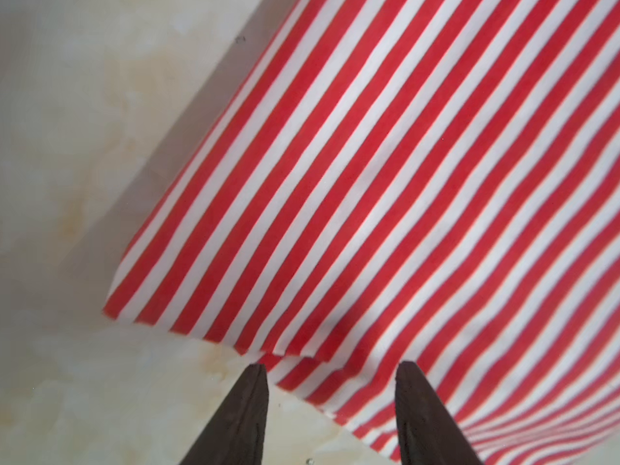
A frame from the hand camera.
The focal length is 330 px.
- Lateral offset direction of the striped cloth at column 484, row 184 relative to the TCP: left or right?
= right
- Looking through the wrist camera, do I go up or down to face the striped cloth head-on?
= up
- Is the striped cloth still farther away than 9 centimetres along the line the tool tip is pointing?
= no
